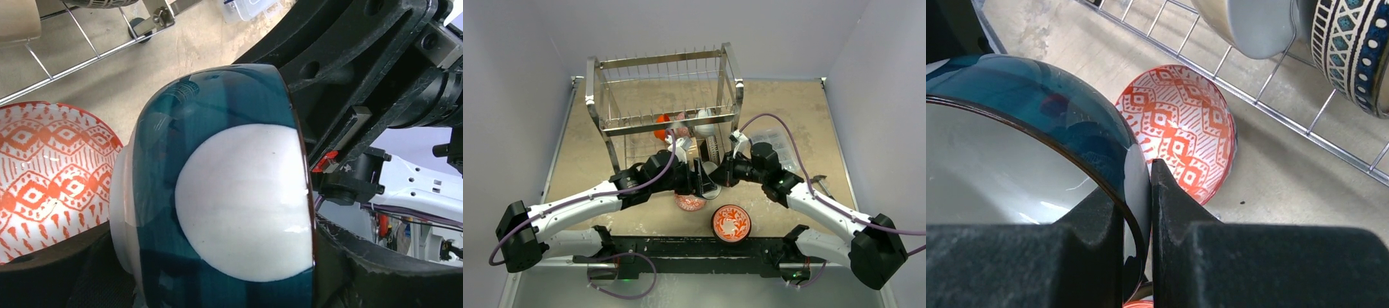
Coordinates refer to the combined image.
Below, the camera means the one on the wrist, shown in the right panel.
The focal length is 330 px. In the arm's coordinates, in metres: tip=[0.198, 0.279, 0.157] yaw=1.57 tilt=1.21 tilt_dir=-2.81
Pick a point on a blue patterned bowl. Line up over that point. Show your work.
Blue patterned bowl: at (1363, 10)
Going straight down, the gripper lands at: (1261, 177)
Gap right in the picture ≈ 0.090 m
Gap up in the picture ≈ 0.047 m
Picture right, in the arm's axes = (cos(yaw), sin(yaw)) = (cos(1.57), sin(1.57)) = (0.001, 1.000)
Picture up, in the arm's axes = (-sin(yaw), cos(yaw)) = (-1.000, 0.001)
Move = gap right × picture right + gap up × picture up = 0.090 × (0.001, 1.000) + 0.047 × (-1.000, 0.001) = (-0.047, 0.090) m
Target = tip + move = (0.198, 0.279) + (-0.047, 0.090) = (0.151, 0.369) m
Length of the move = √((-0.047)² + 0.090²) = 0.102 m
Lined up before the move (within 0.02 m)? 0.102 ≥ 0.02, so no
